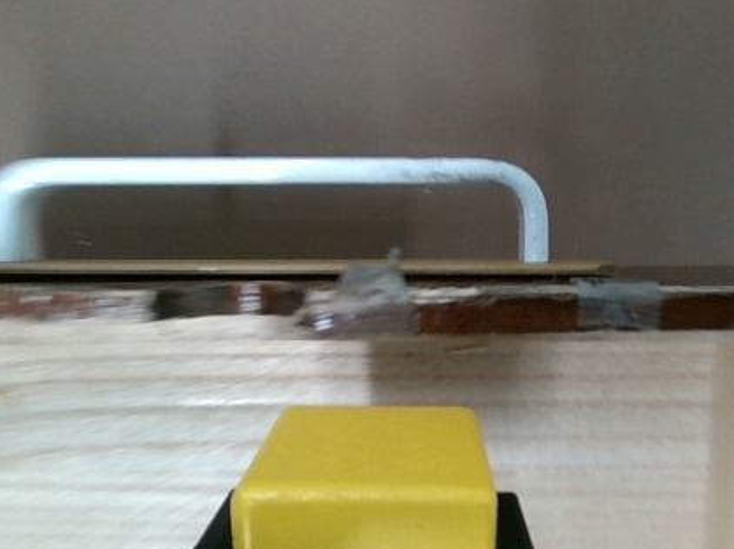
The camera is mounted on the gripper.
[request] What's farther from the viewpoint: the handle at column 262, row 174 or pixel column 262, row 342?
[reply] pixel column 262, row 342
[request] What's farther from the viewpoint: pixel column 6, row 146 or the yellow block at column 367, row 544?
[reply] pixel column 6, row 146
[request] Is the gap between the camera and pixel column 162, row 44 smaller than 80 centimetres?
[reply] yes
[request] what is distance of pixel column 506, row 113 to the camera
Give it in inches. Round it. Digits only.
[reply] 13
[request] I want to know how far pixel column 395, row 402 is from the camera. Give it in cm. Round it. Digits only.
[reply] 24
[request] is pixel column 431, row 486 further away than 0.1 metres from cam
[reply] yes
